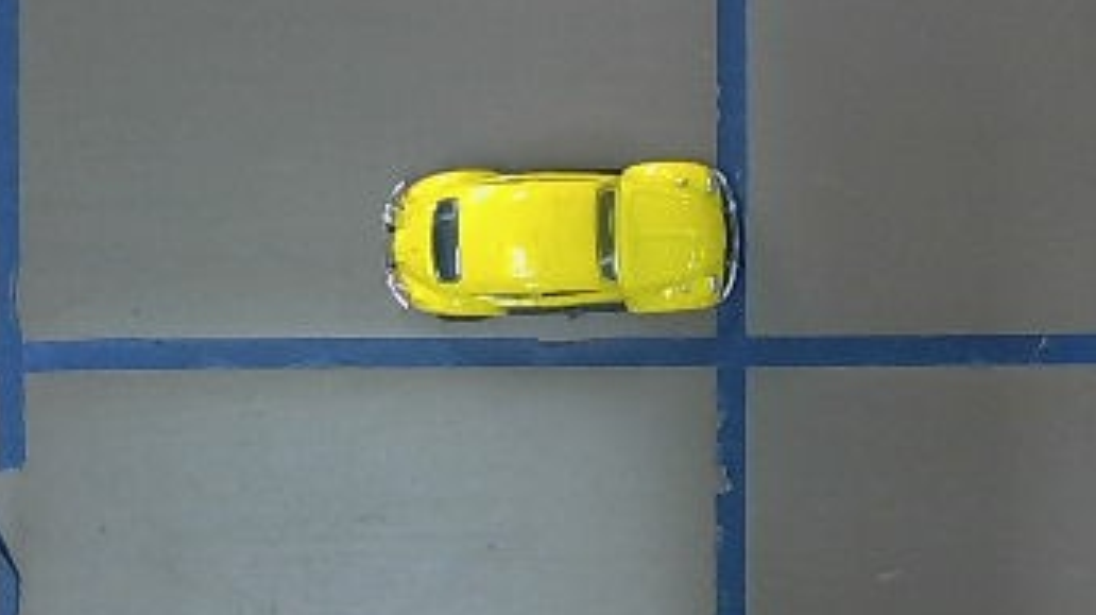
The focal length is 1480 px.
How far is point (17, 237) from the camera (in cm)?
49.1
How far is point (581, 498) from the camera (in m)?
0.487
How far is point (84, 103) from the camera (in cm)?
48.9
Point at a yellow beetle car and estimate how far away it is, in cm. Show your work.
Location: (479, 240)
Edges: (387, 246), (738, 235)
Size in pixels = √((738 - 387)² + (246 - 235)²) = 351 px
Physical size ≈ 11.1 cm
Depth = focal length × physical size / size in pixels = 1480 × 11.1 / 351 = 46.8 cm
